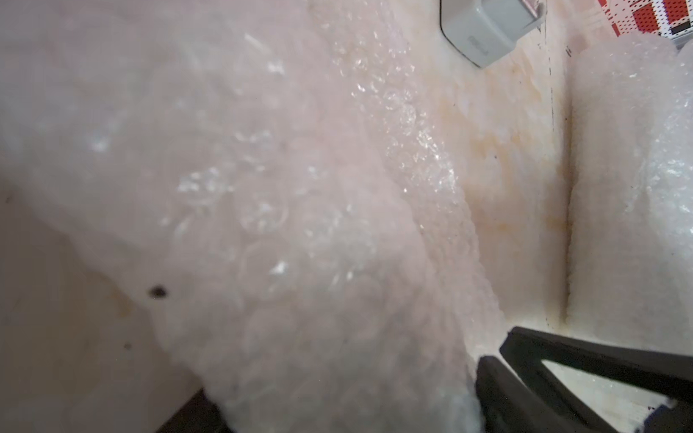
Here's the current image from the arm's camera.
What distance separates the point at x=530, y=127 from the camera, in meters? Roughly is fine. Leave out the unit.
0.23

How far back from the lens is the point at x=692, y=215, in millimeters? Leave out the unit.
203

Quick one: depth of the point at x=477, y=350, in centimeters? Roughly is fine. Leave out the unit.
17

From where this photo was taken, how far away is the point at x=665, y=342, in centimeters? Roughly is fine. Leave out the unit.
19

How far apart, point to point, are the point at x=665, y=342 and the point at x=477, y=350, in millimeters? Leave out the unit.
149

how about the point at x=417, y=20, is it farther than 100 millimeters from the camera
Yes

